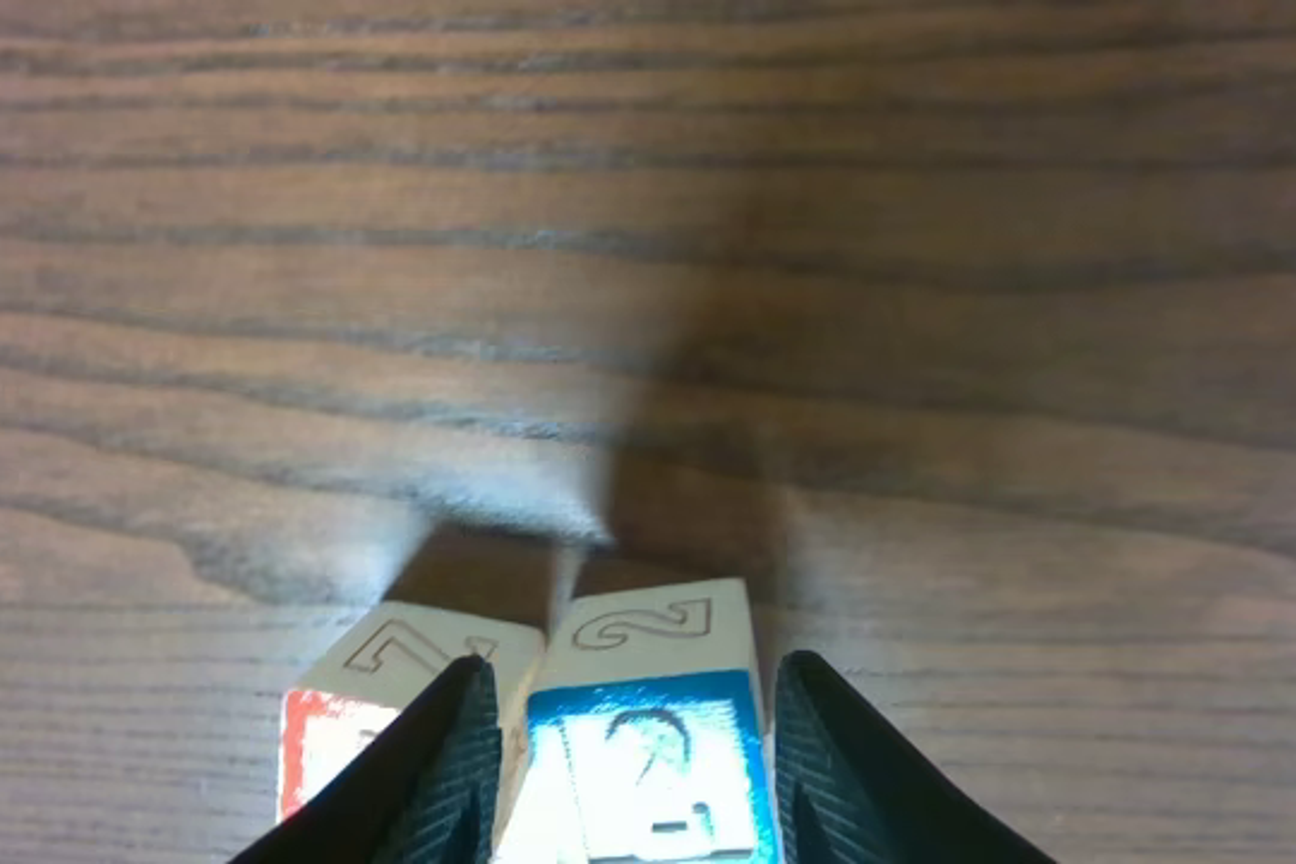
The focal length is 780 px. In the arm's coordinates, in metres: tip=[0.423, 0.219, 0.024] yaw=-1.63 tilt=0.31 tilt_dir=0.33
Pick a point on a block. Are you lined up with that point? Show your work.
Block: at (646, 790)
Spot straight below the gripper: (629, 697)
Offset right in the picture ≈ 0.002 m
Offset up in the picture ≈ -0.012 m
Picture right, in the arm's axes = (cos(yaw), sin(yaw)) = (cos(-1.63), sin(-1.63)) = (-0.059, -0.998)
Picture up, in the arm's axes = (-sin(yaw), cos(yaw)) = (0.998, -0.059)
Move = offset right × picture right + offset up × picture up = 0.002 × (-0.059, -0.998) + (-0.012) × (0.998, -0.059) = (-0.012, -0.001) m
Goal = tip + move = (0.423, 0.219) + (-0.012, -0.001) = (0.411, 0.218) m
Length of the move = √((-0.012)² + (-0.001)²) = 0.012 m
Lined up (within 0.02 m)? 0.012 < 0.02, so yes
